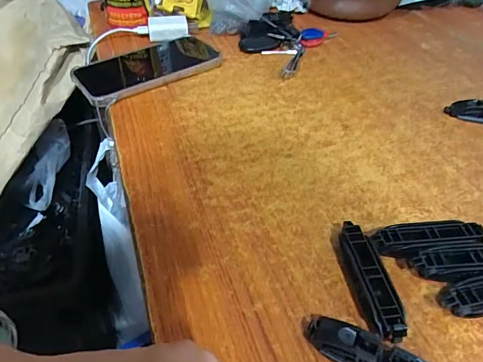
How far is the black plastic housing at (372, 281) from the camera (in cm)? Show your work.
Endpoints: (343, 222), (400, 341)
Physical size ≈ 8.5 cm
Size in the image = √((400 − 343)² + (341 − 222)²) = 132 px
Focal length ≈ 390 px
Distance = focal length × physical size / size in the image = 390 × 8.5 / 132 = 25.1 cm
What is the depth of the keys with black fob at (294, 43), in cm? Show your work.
Endpoints: (239, 47), (335, 33)
Physical size ≈ 13.1 cm
Size in the image = √((335 − 239)² + (47 − 33)²) = 97 px
Distance = focal length × physical size / size in the image = 390 × 13.1 / 97 = 52.7 cm
